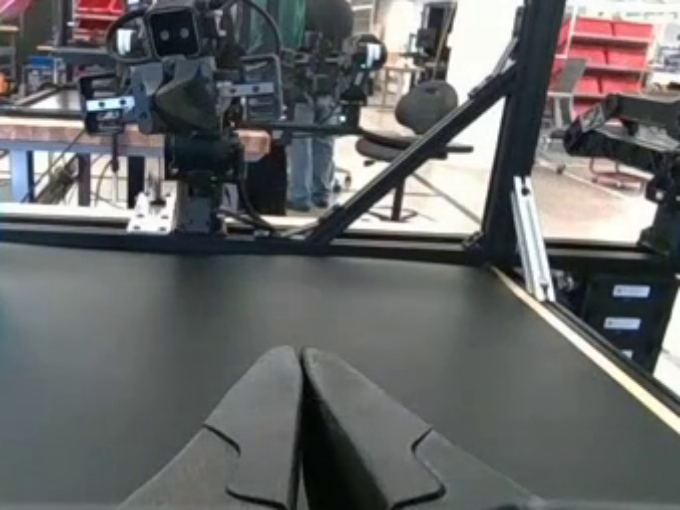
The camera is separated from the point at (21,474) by 13.9 in.
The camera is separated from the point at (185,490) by 2.3 in.
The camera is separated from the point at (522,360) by 22.8 in.
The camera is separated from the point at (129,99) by 22.1 in.
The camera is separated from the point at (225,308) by 24.0 in.
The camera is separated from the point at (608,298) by 33.7 in.
